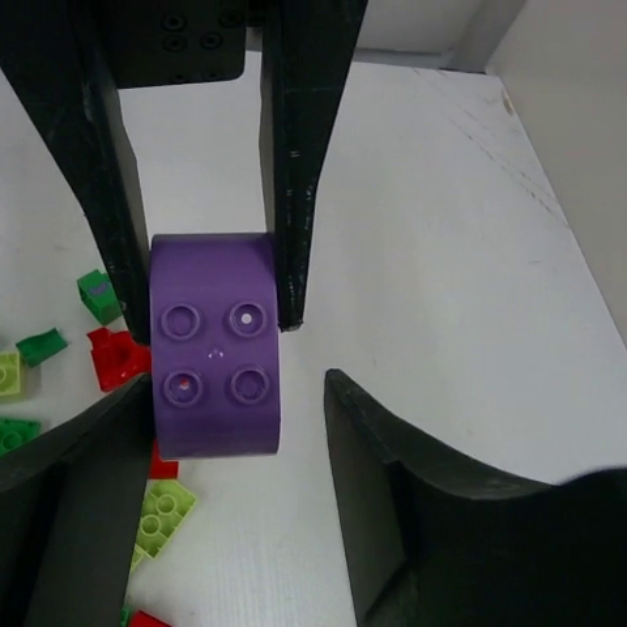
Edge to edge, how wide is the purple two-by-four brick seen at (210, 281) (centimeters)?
3.1 cm
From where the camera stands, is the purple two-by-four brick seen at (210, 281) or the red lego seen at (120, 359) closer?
The purple two-by-four brick is closer.
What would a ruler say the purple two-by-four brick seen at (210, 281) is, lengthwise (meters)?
About 0.058 m, I think.
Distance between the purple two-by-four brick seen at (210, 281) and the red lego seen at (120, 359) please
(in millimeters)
roughly 271 mm
